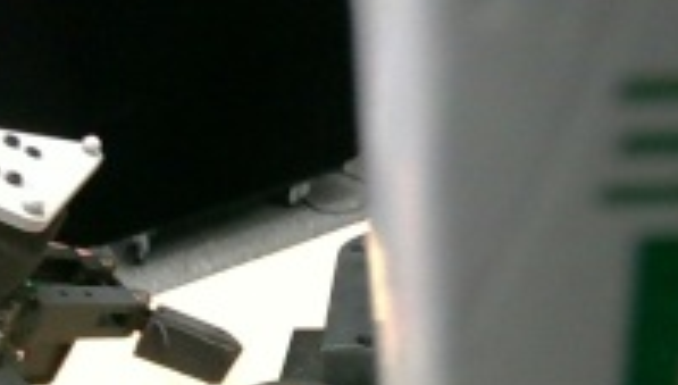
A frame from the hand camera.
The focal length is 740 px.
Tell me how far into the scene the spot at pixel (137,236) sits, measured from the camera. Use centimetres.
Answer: 153.6 cm
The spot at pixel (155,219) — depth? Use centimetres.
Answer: 147.8 cm
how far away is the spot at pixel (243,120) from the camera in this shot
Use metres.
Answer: 1.484 m
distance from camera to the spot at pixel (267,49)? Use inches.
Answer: 56.7 in
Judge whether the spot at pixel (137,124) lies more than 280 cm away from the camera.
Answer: No
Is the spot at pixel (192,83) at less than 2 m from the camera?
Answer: Yes
